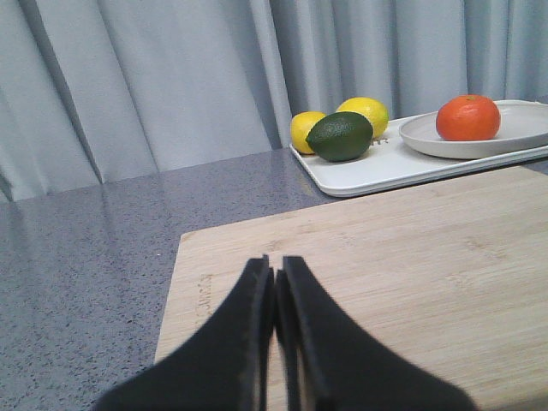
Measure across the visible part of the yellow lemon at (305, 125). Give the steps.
Physical size ≈ 5.9 cm
Endpoints: (298, 150), (310, 111)
Size in the image = √((310 − 298)² + (150 − 111)²) = 41 px
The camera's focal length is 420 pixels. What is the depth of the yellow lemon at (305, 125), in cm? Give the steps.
Depth = focal length × physical size ÷ size in the image = 420 × 5.9 ÷ 41 = 60.4 cm
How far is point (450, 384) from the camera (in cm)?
6.1
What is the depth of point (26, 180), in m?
0.644
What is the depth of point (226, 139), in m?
0.680
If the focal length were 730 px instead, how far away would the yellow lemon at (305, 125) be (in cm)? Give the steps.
Depth = focal length × physical size ÷ size in the image = 730 × 5.9 ÷ 41 = 105.0 cm
